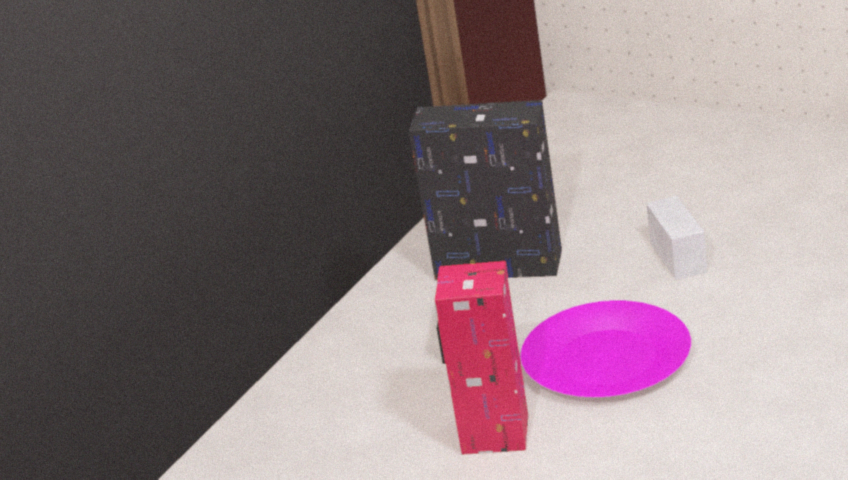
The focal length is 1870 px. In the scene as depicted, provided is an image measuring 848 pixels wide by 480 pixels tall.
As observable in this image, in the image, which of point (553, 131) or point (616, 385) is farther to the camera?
point (553, 131)

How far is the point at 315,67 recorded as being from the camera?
2.657 metres

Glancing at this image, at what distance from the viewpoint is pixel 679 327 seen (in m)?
2.171

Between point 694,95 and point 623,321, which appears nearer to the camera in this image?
point 623,321

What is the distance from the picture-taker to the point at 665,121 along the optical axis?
104.46 inches

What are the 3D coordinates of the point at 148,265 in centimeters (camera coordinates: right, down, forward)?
(-35.4, 3.3, 239.6)

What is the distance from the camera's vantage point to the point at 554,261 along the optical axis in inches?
91.65

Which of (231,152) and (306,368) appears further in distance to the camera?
(231,152)

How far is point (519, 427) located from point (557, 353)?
0.182 m

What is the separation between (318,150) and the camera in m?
2.693

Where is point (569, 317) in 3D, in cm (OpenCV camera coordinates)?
(17.4, 9.3, 222.8)

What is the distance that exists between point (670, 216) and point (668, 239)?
0.042 meters

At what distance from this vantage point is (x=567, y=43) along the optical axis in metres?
2.737

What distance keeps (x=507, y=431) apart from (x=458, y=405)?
2.45 inches

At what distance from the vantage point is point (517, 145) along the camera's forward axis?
225.1 cm

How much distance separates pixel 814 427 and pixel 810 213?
1.483ft

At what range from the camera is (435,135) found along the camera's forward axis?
2263mm

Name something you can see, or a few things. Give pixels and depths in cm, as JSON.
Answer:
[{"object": "box", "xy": [677, 238], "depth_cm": 226.1}]
